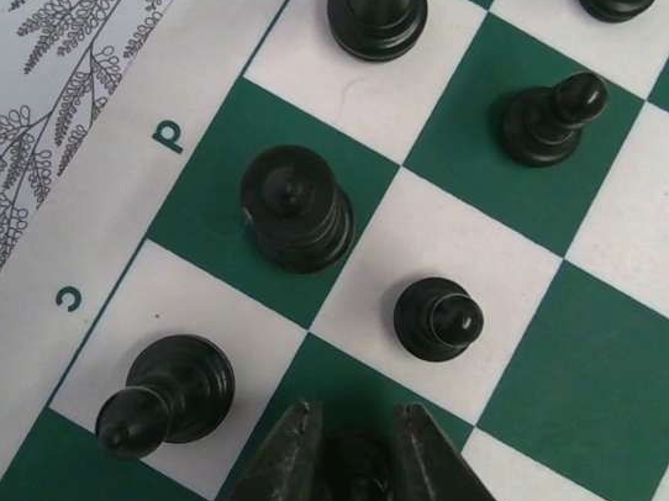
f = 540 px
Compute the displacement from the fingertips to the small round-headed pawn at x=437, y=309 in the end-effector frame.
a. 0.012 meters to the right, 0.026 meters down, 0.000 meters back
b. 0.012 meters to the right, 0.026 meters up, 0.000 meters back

b. 0.012 meters to the right, 0.026 meters up, 0.000 meters back

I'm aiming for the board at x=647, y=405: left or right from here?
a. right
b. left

a. right

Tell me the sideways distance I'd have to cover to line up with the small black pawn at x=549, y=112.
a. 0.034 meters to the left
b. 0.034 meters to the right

b. 0.034 meters to the right

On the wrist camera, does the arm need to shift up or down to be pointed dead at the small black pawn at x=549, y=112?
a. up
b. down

a. up

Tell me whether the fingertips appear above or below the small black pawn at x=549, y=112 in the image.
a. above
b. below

b. below

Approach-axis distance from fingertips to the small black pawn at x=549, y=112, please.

0.023 meters

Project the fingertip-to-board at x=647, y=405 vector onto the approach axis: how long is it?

0.010 meters

